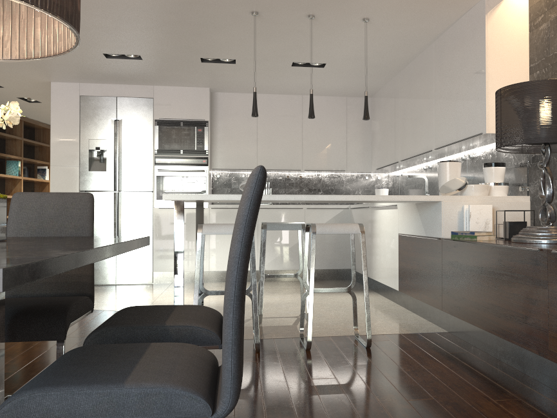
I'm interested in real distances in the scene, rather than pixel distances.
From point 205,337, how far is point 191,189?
18.1 ft

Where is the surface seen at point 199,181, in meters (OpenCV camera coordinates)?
(-1.00, -0.35, 7.36)

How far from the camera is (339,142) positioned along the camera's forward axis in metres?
7.74

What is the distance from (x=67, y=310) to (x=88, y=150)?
525 cm

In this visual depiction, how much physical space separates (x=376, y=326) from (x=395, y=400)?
1.76 metres

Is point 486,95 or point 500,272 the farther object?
point 486,95

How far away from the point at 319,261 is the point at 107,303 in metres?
2.81

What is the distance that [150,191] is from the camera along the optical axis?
7.44 m

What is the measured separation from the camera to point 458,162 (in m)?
4.38

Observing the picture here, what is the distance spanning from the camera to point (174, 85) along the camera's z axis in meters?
7.32

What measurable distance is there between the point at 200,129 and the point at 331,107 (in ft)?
5.91

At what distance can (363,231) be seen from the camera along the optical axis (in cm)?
360

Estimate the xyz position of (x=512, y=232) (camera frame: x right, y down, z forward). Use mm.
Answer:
(1555, 159, 3648)

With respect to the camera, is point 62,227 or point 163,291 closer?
point 62,227

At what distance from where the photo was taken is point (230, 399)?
126cm

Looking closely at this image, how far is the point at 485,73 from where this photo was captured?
162 inches

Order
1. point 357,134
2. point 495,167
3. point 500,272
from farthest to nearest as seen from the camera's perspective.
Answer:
1. point 357,134
2. point 495,167
3. point 500,272

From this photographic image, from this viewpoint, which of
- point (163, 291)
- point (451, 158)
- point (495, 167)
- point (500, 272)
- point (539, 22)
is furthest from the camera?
point (163, 291)

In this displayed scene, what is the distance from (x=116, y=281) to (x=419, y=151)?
4.06 m

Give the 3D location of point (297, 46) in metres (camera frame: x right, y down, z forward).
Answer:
(0.19, -1.58, 5.52)

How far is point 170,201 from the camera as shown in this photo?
7324 mm

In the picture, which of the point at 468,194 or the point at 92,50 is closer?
the point at 468,194

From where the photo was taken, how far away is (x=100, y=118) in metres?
7.27
